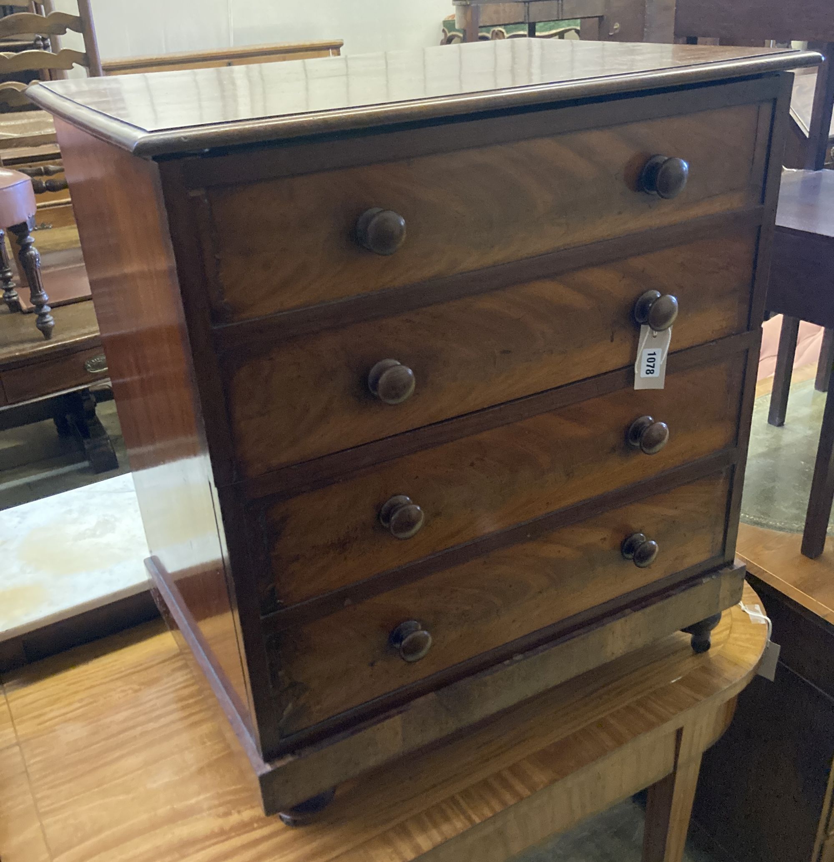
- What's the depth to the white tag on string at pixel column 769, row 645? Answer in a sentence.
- Relative to the camera, the white tag on string at pixel column 769, row 645 sits at a depth of 145.0 cm.
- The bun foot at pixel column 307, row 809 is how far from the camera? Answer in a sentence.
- The range from the camera to the bun foot at pixel column 307, row 809 is 117.5 cm.
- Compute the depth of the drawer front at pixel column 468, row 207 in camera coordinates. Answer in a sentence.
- The distance from the camera to the drawer front at pixel column 468, row 207 is 103.2 cm.
